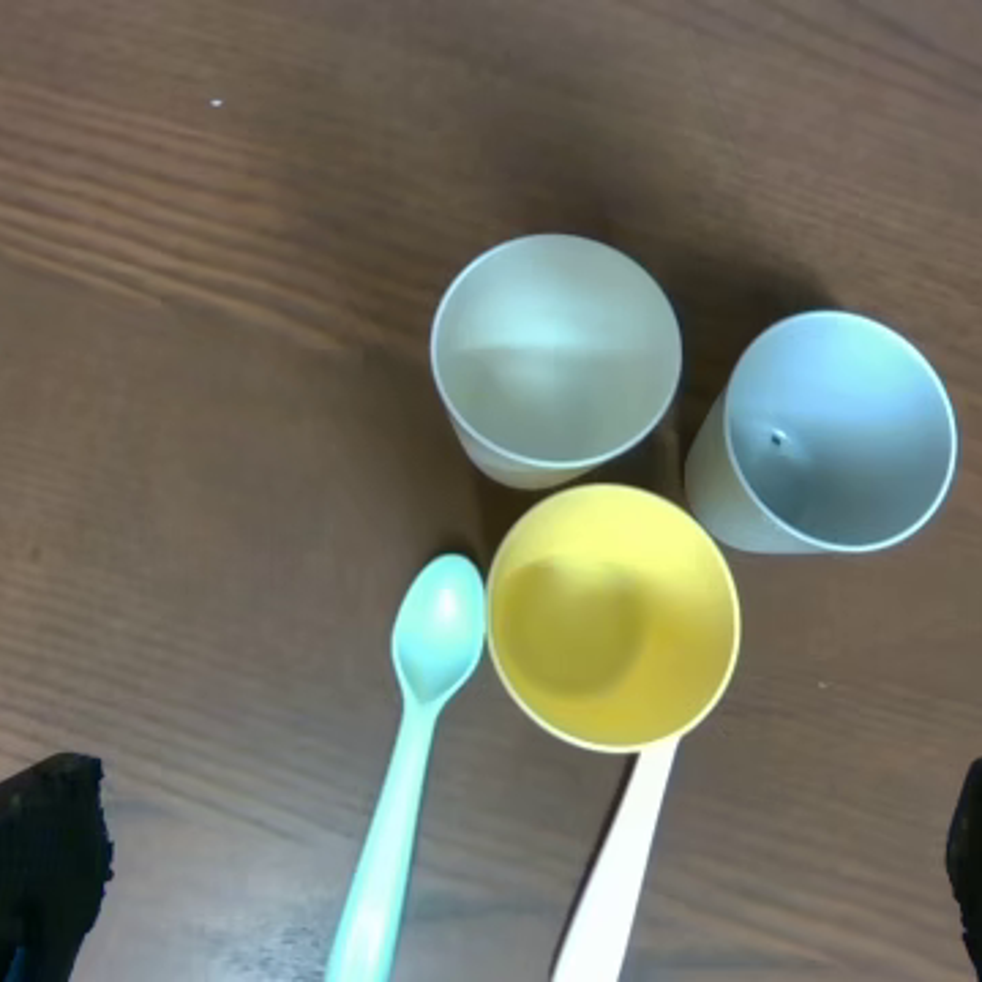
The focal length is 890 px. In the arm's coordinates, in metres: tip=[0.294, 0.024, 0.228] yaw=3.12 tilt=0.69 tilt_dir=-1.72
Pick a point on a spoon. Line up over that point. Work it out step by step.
Spoon: pixel (440, 623)
Where the gripper would land: (440, 731)
Offset right in the image ≈ -0.002 m
Offset up in the image ≈ 0.039 m
Image right, in the arm's axes = (cos(yaw), sin(yaw)) = (cos(3.12), sin(3.12)) = (-1.000, 0.022)
Image up, in the arm's axes = (-sin(yaw), cos(yaw)) = (-0.022, -1.000)
Move = offset right × image right + offset up × image up = -0.002 × (-1.000, 0.022) + 0.039 × (-0.022, -1.000) = (0.001, -0.039) m
Goal = tip + move = (0.294, 0.024) + (0.001, -0.039) = (0.295, -0.015) m
Length of the move = √(0.001² + (-0.039)²) = 0.039 m
Lined up before the move (within 0.02 m)? 0.039 ≥ 0.02, so no
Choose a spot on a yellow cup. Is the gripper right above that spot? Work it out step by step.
Yellow cup: pixel (609, 585)
Where the gripper would land: (440, 731)
Offset right in the image ≈ 0.062 m
Offset up in the image ≈ 0.054 m
Image right, in the arm's axes = (cos(yaw), sin(yaw)) = (cos(3.12), sin(3.12)) = (-1.000, 0.022)
Image up, in the arm's axes = (-sin(yaw), cos(yaw)) = (-0.022, -1.000)
Move = offset right × image right + offset up × image up = 0.062 × (-1.000, 0.022) + 0.054 × (-0.022, -1.000) = (-0.063, -0.053) m
Goal = tip + move = (0.294, 0.024) + (-0.063, -0.053) = (0.231, -0.029) m
Length of the move = √((-0.063)² + (-0.053)²) = 0.082 m
Lined up (within 0.02 m)? 0.082 ≥ 0.02, so no
